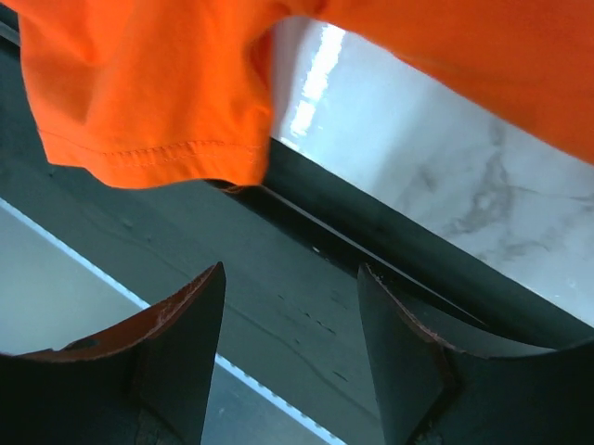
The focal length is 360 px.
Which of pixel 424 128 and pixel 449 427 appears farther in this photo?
pixel 424 128

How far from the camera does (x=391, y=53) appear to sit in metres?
0.112

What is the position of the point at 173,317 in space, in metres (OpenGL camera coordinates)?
(-0.031, -0.024, -0.092)

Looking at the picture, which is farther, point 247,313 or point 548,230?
point 247,313

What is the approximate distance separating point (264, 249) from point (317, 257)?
0.027 meters

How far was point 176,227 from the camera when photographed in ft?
0.632

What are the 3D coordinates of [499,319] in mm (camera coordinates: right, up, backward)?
(83, -39, -146)

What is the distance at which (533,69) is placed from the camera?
0.094 m

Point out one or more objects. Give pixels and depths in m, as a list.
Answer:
- hanging sleeve [148, 93]: 0.144 m

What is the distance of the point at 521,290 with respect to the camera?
133 millimetres

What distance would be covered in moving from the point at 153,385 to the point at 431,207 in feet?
0.342

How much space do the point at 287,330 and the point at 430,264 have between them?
0.085 m

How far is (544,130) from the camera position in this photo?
10.0 centimetres

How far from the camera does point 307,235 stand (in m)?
0.163

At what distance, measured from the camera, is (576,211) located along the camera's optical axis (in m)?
0.111

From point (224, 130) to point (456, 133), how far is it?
0.282ft

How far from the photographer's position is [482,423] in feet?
0.188
